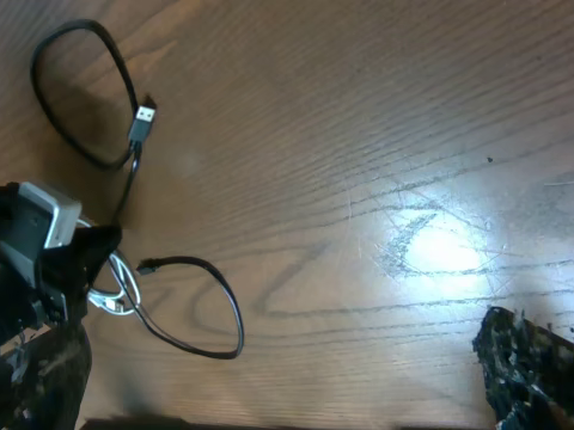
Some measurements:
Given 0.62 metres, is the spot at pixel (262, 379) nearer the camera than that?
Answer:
yes
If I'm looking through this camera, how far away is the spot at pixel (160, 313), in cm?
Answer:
The depth is 43.3 centimetres.
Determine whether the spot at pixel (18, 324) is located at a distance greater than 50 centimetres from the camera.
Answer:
no
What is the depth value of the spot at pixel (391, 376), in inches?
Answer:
12.9 inches.
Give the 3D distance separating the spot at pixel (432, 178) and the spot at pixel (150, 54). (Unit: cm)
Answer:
Looks like 22.0 centimetres.
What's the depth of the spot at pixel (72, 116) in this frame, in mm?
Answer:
351 millimetres or so.
